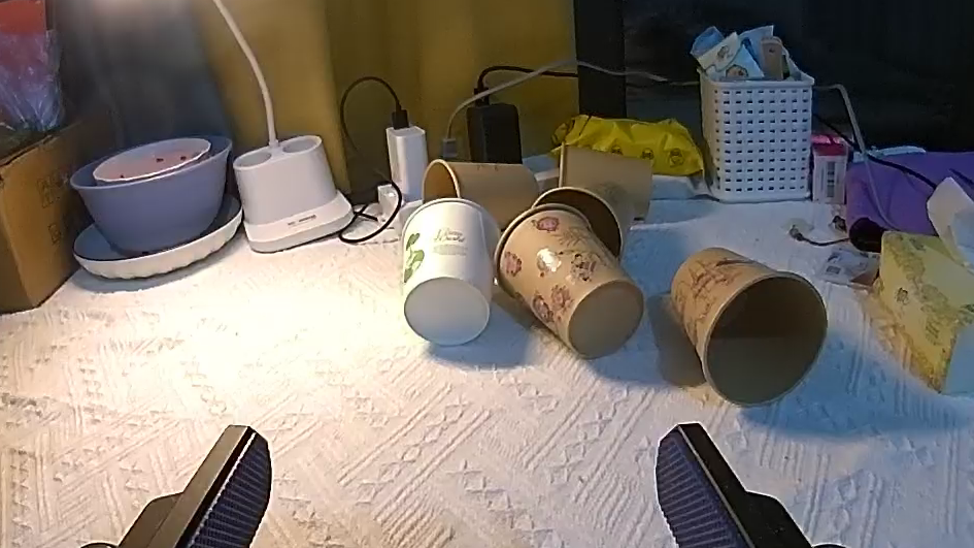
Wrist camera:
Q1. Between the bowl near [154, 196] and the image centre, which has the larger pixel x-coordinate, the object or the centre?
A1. The centre.

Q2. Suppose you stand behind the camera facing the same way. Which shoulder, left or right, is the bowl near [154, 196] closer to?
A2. Left.

